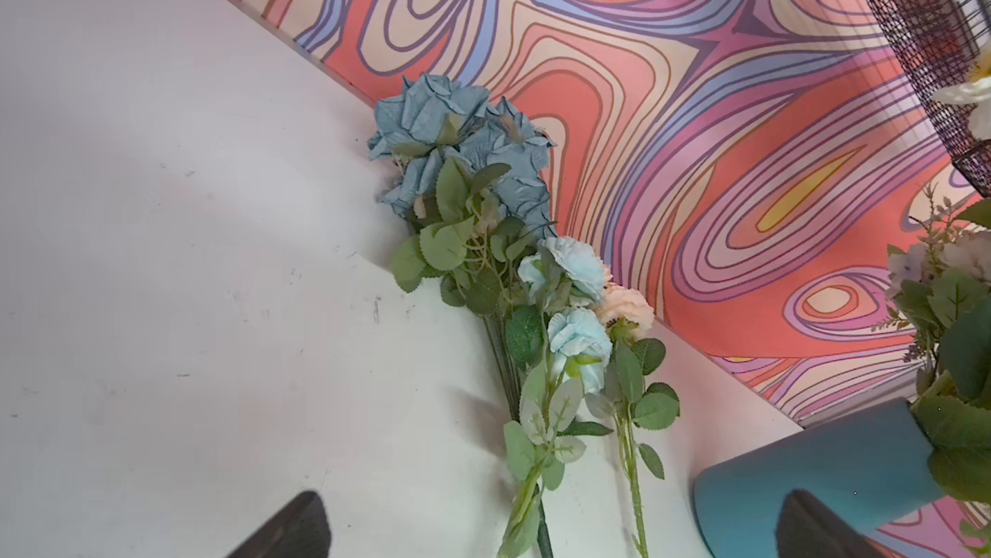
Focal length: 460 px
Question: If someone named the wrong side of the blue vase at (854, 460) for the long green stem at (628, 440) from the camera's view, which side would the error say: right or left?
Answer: right

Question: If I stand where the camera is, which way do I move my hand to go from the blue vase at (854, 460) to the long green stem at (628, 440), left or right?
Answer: left

